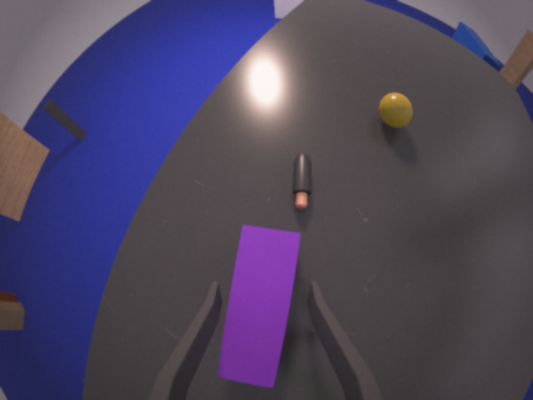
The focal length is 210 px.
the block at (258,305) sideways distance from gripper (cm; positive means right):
-0.4
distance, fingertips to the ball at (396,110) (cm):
22.6
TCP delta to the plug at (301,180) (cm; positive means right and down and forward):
+3.4, -6.2, +7.3
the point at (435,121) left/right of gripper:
right
